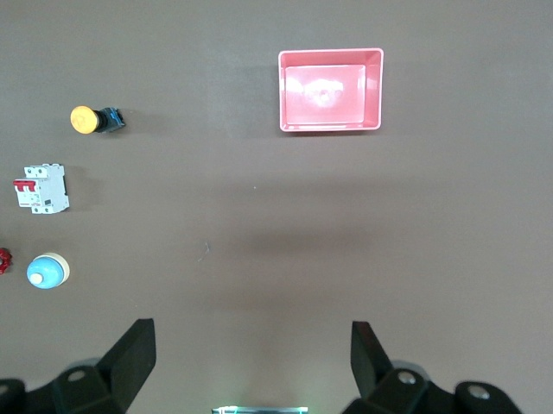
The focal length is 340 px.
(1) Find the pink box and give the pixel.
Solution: (x=330, y=128)
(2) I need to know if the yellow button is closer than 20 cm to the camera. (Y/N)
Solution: N
